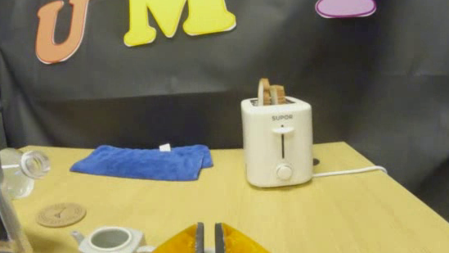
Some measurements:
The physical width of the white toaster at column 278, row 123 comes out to 12.4 centimetres.
